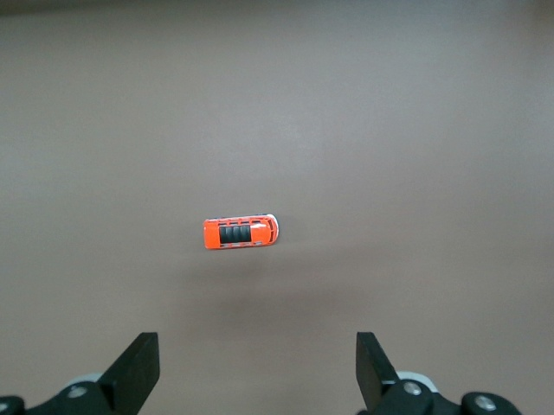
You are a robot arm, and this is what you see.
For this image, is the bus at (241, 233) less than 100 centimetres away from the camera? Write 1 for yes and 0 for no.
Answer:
1
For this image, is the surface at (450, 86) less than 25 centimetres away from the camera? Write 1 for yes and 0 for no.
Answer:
0
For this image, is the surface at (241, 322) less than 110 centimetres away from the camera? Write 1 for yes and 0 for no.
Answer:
1
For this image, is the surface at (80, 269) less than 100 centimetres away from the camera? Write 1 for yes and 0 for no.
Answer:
1
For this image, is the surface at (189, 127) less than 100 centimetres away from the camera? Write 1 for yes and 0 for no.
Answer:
1
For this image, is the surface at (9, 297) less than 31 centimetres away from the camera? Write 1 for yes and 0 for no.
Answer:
0
